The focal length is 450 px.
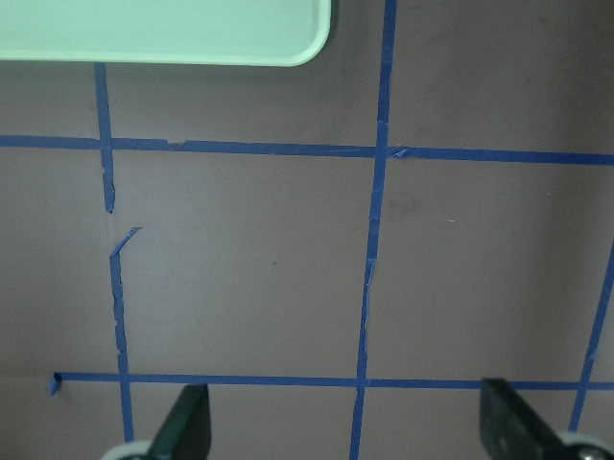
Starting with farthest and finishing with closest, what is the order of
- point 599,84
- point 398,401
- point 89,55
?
point 398,401 > point 599,84 > point 89,55

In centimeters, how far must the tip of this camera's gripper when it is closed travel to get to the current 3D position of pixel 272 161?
27.1

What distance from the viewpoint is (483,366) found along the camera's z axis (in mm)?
463

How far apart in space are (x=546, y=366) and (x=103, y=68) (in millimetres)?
513

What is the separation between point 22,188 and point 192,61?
0.196m

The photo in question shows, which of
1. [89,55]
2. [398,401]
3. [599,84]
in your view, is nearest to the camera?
[89,55]

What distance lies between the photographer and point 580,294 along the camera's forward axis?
1.452ft

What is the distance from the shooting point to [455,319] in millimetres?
447

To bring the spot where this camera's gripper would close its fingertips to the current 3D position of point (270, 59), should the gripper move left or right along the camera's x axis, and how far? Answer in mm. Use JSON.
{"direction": "left", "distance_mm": 43}

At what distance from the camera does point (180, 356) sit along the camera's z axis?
451 mm

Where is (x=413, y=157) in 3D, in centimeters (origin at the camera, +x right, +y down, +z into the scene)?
(9.4, -6.7, 40.1)

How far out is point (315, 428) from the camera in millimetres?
479

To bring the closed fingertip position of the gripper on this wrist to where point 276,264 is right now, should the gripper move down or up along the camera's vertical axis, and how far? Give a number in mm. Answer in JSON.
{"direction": "up", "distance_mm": 27}

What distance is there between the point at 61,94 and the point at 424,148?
12.52 inches

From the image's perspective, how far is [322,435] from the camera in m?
0.482

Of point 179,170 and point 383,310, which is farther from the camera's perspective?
point 383,310

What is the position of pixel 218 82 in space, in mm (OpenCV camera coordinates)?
(-77, -127, 380)

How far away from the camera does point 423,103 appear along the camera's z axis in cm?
38.9

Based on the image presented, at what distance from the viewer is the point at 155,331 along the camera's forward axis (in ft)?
1.453

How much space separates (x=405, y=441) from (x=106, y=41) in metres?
0.489

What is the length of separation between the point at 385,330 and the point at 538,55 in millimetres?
286

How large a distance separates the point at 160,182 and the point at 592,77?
39.1cm

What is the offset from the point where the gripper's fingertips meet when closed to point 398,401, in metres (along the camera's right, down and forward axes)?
(0.084, 0.122, 0.311)

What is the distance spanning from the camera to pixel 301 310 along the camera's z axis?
1.444 feet

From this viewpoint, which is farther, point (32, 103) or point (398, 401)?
point (398, 401)

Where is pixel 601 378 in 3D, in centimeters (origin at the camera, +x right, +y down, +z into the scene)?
(31.1, 15.6, 47.0)

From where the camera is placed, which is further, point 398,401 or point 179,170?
point 398,401
